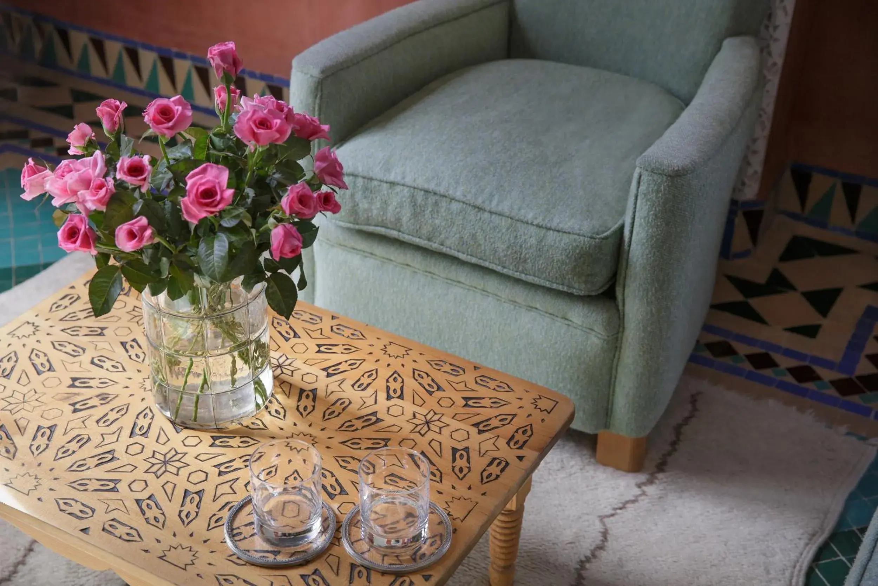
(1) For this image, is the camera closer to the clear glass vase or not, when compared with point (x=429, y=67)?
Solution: yep
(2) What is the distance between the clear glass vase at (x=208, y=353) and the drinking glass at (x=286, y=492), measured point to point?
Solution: 0.21 meters
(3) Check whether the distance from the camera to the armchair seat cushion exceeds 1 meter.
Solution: yep
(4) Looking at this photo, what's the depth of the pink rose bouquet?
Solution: 1.44 meters
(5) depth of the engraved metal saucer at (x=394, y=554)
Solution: 1.50 meters
